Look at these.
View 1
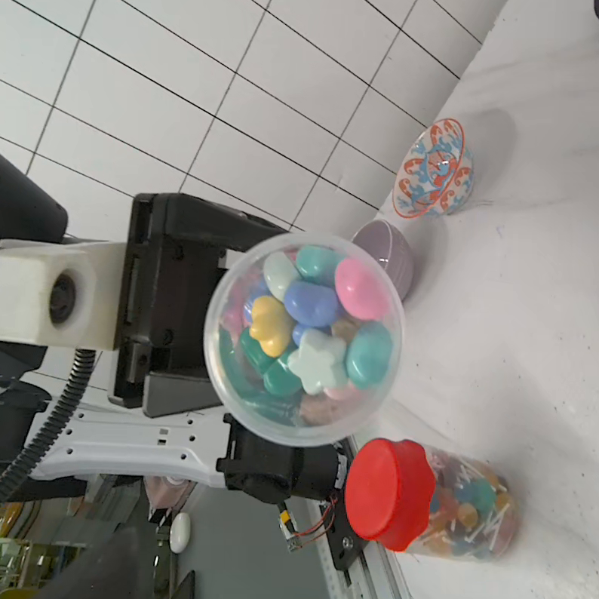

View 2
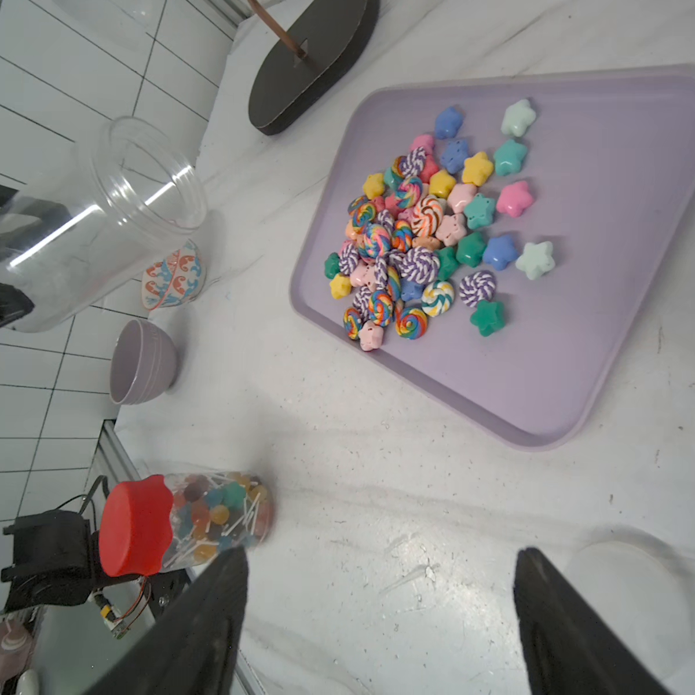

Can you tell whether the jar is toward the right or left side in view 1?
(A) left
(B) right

B

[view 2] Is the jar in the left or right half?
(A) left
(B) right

A

